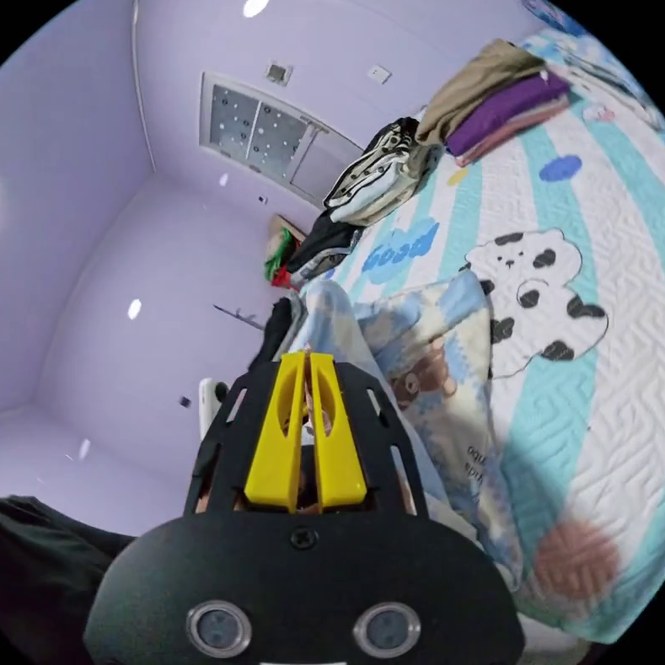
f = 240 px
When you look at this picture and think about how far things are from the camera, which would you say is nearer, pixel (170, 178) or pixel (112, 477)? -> Pixel (112, 477)
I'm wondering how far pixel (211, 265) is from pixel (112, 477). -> Around 2.89 meters
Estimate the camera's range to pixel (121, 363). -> Around 1.94 meters
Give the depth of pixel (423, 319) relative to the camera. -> Around 0.29 meters
